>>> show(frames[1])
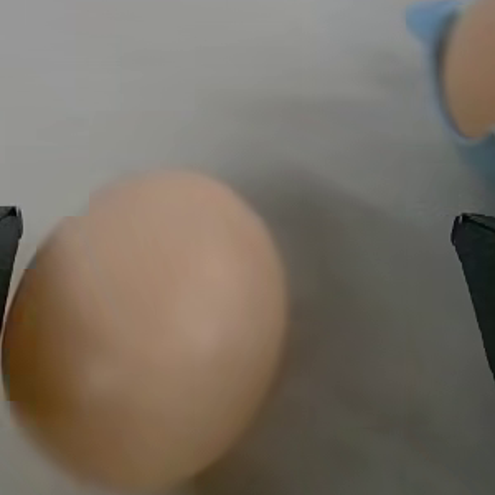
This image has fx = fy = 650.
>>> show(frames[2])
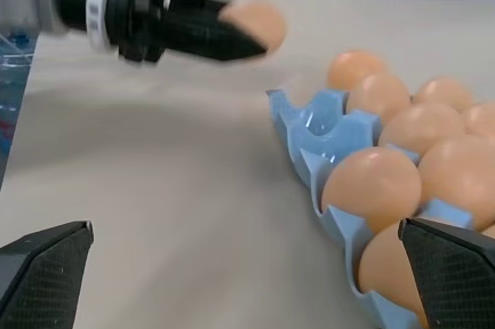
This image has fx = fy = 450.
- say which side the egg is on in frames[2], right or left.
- Right
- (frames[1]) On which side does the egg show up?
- Left
